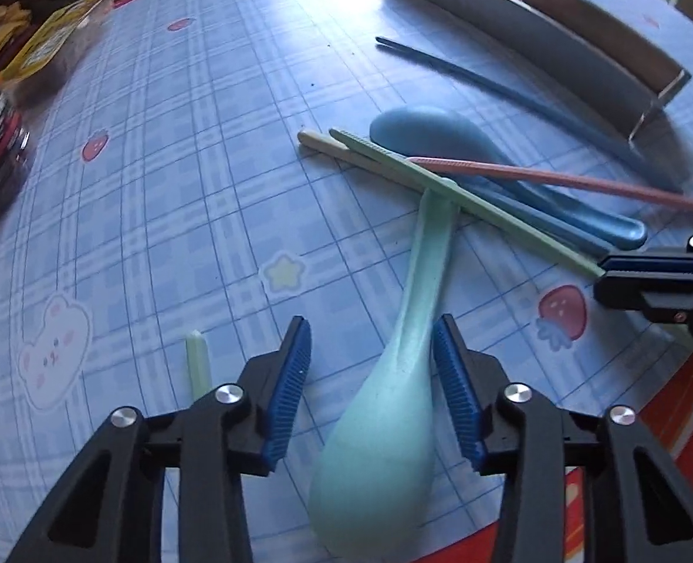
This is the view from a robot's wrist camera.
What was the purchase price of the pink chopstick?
Cannot be determined from the photo.
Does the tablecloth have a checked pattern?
Yes, the tablecloth has a checked pattern.
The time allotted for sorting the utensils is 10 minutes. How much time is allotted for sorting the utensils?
The time allotted for sorting the utensils is 10 minutes.
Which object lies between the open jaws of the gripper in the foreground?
A mint-green spoon.
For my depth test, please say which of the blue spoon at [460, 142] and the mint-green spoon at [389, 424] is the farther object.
The blue spoon sits farther back.
